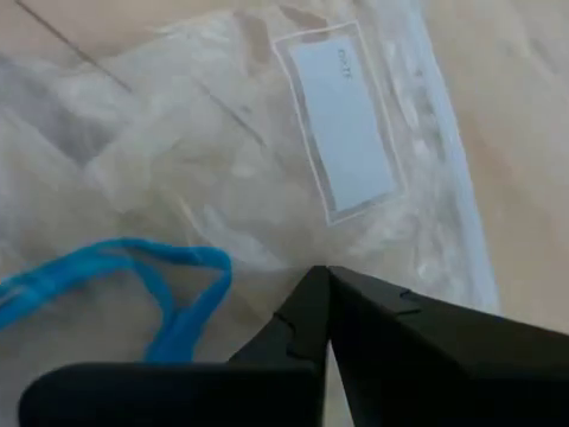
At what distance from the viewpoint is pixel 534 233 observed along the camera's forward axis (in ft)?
0.431

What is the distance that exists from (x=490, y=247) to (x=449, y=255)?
1.5cm

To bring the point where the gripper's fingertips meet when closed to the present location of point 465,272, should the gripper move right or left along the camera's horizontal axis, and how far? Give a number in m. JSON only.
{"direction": "right", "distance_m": 0.048}

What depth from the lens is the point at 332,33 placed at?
112 millimetres

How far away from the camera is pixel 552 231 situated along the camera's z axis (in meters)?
0.134

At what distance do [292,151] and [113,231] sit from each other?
52 mm

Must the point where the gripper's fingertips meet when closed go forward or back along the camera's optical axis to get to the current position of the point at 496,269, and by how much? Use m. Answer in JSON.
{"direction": "forward", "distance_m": 0.019}

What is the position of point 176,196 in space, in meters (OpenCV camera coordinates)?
(-0.028, -0.004, 0.099)

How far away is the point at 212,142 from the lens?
102 mm

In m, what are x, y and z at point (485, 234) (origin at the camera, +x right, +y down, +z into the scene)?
(0.066, 0.007, 0.126)

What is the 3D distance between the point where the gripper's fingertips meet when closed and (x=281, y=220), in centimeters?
2.1

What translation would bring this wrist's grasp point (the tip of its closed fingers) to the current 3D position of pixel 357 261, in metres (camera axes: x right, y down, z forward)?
(0.010, -0.005, 0.007)

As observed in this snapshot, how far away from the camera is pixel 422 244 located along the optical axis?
123mm

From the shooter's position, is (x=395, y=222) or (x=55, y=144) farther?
(x=395, y=222)

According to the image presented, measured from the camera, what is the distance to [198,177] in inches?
3.99

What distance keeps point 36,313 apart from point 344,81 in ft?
0.331

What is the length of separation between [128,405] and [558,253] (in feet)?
0.493

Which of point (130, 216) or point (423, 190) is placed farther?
point (423, 190)

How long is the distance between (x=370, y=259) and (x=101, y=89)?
86mm

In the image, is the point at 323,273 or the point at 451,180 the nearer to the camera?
the point at 323,273

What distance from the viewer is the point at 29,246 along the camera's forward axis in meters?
0.087

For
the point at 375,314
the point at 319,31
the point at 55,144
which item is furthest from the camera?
the point at 319,31

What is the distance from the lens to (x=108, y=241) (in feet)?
0.305

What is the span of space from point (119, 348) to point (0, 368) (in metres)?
0.025

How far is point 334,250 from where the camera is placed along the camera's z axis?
11.4 centimetres

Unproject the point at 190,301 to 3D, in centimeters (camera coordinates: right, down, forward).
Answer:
(-2.5, 2.3, 10.2)

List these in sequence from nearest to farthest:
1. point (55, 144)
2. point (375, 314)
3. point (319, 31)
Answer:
point (375, 314) → point (55, 144) → point (319, 31)
